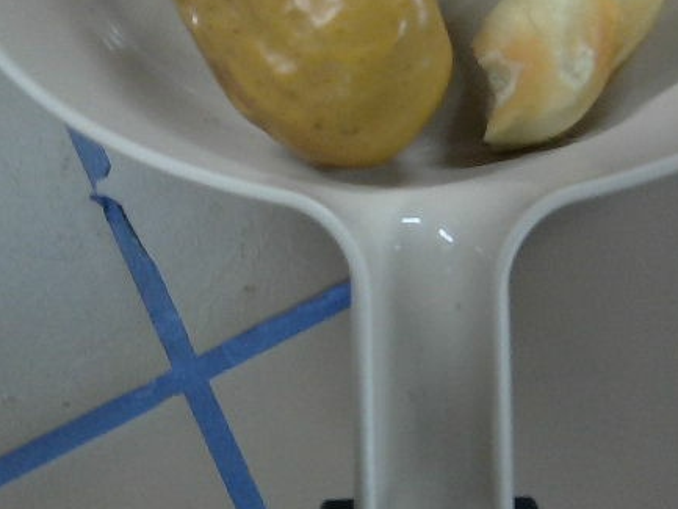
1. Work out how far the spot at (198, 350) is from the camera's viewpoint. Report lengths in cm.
27
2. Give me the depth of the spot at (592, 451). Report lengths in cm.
25
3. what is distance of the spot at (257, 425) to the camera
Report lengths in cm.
26
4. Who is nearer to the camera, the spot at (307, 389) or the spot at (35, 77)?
spot at (35, 77)
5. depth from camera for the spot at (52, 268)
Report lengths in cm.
28
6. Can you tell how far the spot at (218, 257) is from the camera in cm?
28
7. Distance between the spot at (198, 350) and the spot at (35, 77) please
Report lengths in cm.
14
